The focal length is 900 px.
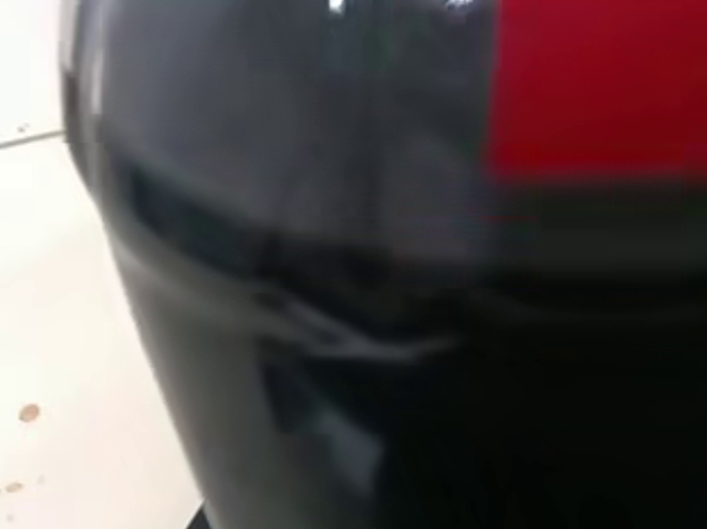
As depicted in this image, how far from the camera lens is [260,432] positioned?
11.1 cm

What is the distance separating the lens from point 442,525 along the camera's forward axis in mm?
87

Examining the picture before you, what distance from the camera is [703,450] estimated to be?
0.308ft

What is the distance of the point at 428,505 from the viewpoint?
0.09 metres

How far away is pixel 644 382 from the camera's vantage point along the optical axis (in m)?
0.10

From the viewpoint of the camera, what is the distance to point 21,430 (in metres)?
0.18

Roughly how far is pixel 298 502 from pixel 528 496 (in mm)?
27

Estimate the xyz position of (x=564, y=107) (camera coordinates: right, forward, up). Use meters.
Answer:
(0.031, 0.132, 0.023)

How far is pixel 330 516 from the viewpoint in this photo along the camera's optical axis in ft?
0.32

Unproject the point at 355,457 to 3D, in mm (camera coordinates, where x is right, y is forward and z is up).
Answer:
(0, 97, -21)

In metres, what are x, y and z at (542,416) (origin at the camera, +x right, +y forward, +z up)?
(0.020, 0.093, -0.016)

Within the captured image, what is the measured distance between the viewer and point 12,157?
0.26 m

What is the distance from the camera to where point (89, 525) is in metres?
0.16
